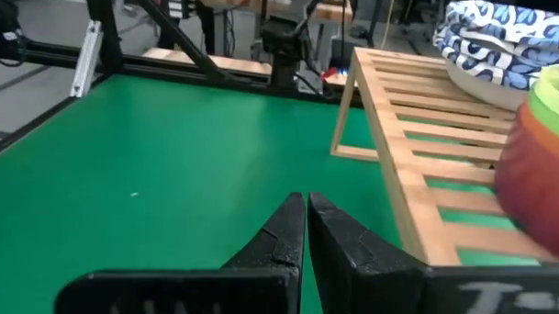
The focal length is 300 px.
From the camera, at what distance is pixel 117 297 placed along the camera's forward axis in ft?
0.113

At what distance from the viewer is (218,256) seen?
317 millimetres

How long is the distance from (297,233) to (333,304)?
0.021 metres

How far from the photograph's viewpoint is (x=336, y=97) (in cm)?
62.8

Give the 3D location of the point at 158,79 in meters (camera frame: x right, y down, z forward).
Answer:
(-0.257, -0.165, 0.639)

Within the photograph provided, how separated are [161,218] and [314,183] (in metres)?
0.206

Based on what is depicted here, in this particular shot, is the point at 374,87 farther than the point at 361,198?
No

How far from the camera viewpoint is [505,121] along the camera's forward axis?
0.257m

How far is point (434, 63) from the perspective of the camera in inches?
14.90

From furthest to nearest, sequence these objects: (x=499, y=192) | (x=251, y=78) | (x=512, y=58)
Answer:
(x=251, y=78) > (x=512, y=58) > (x=499, y=192)

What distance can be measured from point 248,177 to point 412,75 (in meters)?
0.247

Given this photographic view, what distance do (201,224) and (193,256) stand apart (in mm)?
44

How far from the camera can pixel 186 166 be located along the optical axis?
428 millimetres

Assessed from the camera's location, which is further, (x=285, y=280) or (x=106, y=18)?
(x=106, y=18)

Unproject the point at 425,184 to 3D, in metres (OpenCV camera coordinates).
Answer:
(0.084, 0.016, 0.171)

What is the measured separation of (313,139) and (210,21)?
4.675ft

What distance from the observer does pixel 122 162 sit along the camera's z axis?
42.1 cm

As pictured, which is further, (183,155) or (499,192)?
(183,155)

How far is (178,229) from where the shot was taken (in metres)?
0.339

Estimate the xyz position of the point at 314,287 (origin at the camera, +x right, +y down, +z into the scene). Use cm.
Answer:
(3.5, 13.2, 29.9)

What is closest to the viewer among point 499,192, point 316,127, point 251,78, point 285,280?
point 285,280

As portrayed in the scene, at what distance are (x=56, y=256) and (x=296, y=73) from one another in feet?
1.601

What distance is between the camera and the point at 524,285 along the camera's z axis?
35 mm
